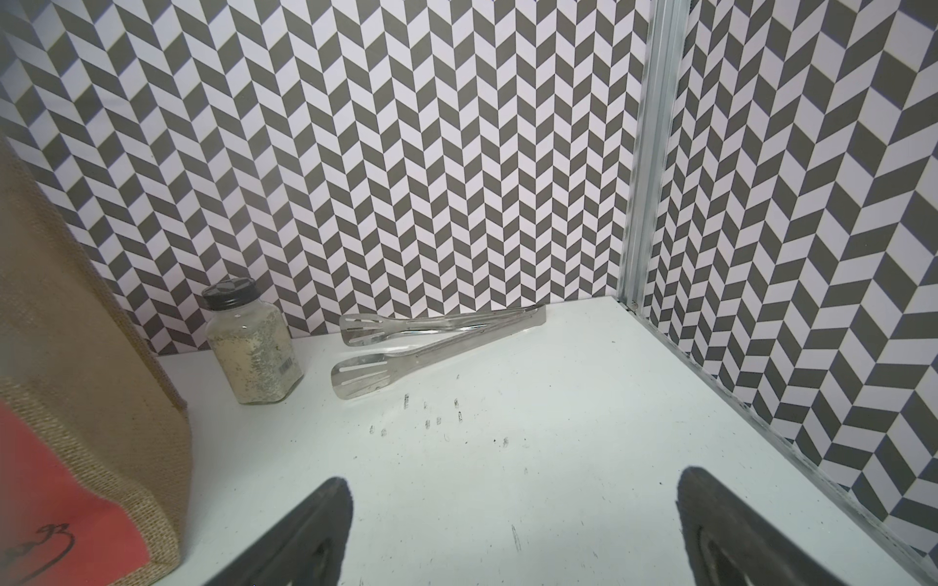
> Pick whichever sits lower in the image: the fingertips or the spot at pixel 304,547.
The spot at pixel 304,547 is lower in the image.
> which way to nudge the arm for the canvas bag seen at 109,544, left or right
Left, that's it.
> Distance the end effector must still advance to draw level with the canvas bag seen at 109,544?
Looks like 4.7 cm.
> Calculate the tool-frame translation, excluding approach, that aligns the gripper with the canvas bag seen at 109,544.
Move 21.9 cm left and 11.1 cm down.
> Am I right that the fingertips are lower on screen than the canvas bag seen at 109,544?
No.
